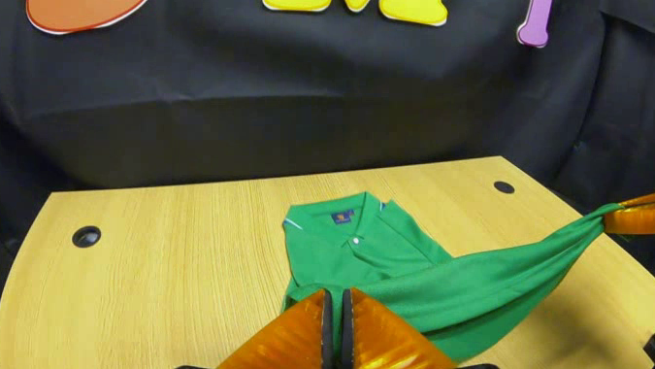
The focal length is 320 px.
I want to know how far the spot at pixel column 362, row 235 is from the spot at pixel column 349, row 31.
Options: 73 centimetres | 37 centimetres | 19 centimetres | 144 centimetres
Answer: 37 centimetres
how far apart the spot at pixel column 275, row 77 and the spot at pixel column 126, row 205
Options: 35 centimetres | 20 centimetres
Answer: 35 centimetres
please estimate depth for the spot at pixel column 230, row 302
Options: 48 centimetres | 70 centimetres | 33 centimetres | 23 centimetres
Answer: 33 centimetres
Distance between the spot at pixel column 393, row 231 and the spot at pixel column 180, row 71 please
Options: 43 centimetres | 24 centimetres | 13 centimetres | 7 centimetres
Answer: 43 centimetres
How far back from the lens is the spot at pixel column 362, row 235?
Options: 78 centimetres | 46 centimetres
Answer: 46 centimetres
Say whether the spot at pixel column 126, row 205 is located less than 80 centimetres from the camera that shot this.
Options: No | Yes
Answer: Yes
